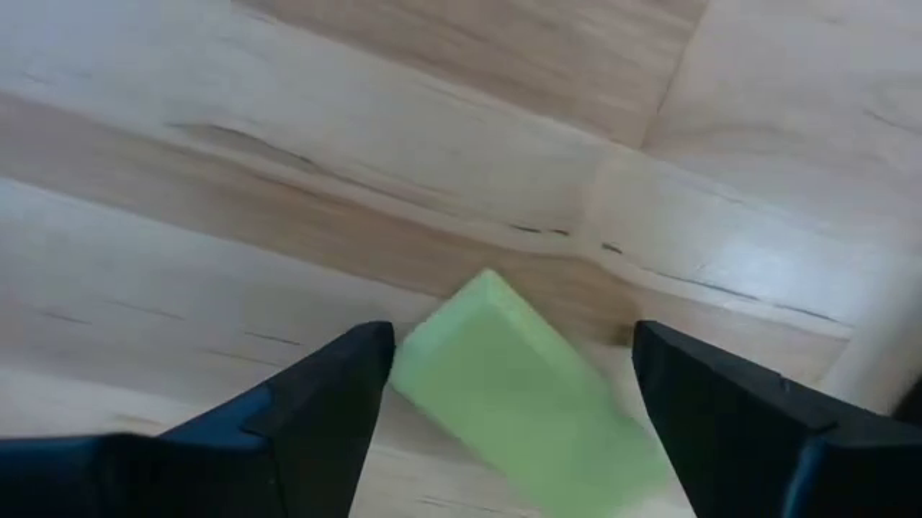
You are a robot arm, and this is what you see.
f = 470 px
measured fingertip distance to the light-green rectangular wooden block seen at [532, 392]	1.3 cm.
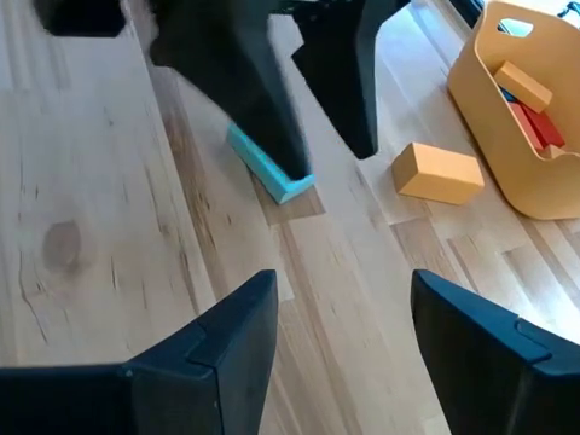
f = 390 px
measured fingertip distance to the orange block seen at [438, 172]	19.9 cm.
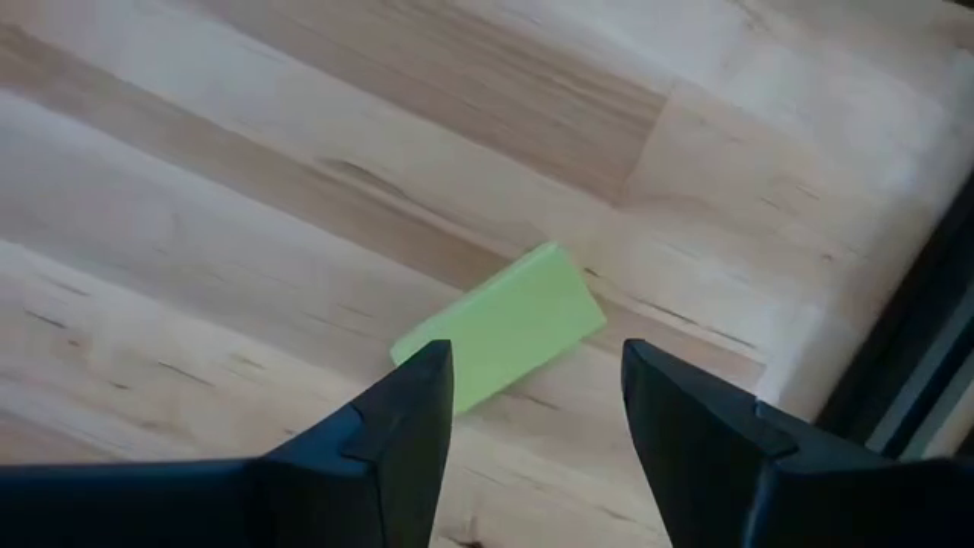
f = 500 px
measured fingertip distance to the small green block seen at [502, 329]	4.2 cm.
